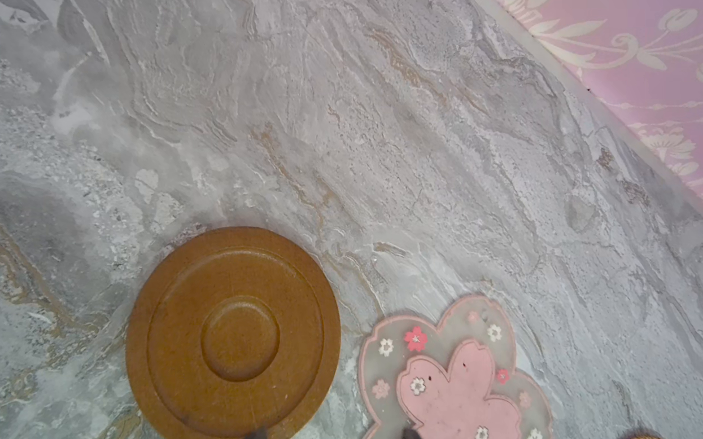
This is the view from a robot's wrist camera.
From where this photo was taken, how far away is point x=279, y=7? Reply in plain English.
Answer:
Around 0.248 m.
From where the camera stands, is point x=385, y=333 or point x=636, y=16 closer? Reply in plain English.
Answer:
Going with point x=385, y=333.
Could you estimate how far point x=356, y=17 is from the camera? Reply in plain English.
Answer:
Its depth is about 0.271 m.
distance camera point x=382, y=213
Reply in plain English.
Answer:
Roughly 0.252 m from the viewpoint.
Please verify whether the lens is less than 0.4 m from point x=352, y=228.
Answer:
Yep
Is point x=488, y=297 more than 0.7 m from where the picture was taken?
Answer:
Nope
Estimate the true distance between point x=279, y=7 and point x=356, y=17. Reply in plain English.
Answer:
About 0.055 m, straight-line.
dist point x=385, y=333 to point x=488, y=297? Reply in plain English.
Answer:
Best guess: 0.083 m.
